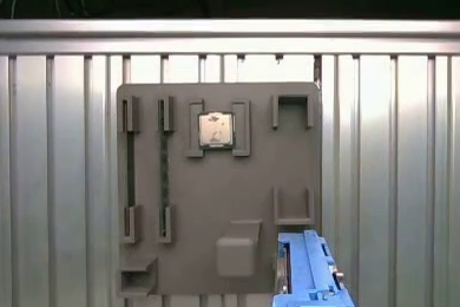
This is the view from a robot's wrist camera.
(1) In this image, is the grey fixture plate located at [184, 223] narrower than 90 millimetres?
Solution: No
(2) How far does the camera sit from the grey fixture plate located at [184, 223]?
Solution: It's about 47.5 centimetres away.
